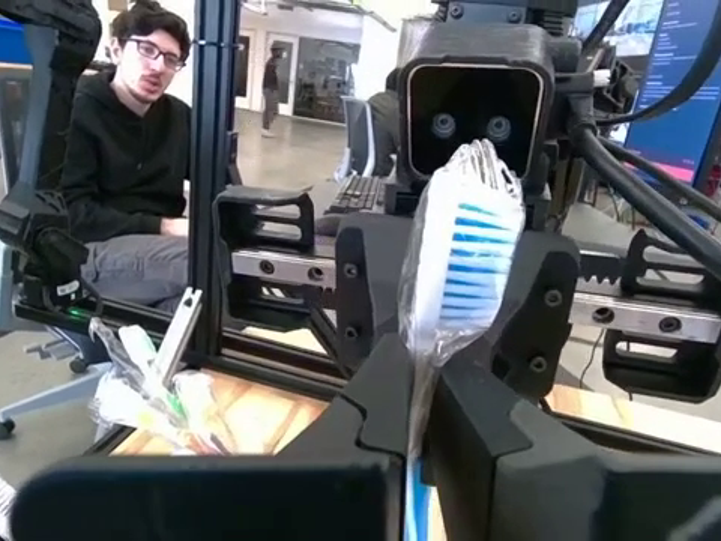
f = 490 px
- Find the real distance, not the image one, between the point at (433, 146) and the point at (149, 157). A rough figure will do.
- 1.40 metres
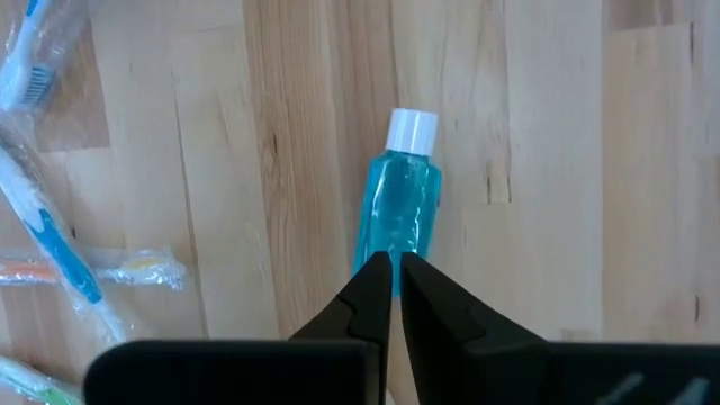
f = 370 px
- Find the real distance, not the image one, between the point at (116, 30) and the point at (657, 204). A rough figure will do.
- 0.30 metres
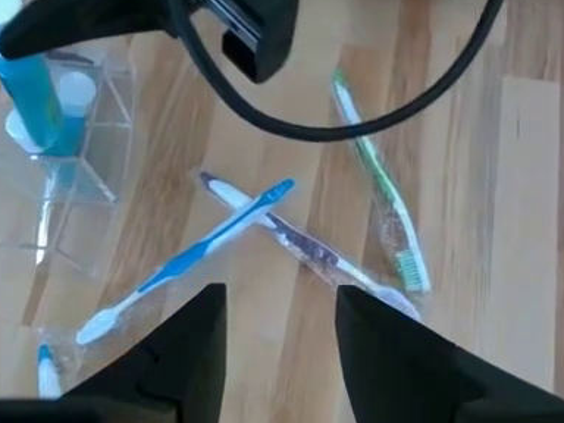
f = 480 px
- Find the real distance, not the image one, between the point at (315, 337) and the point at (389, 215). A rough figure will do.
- 0.11 metres
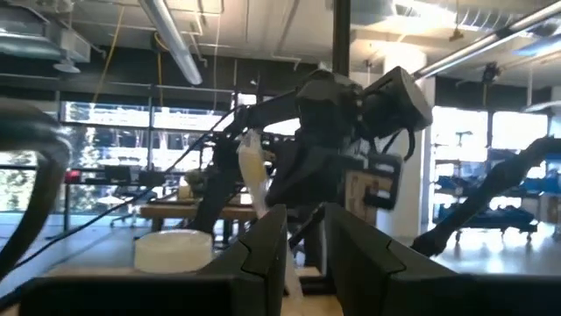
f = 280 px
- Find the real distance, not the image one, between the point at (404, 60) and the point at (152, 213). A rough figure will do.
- 3.90 metres
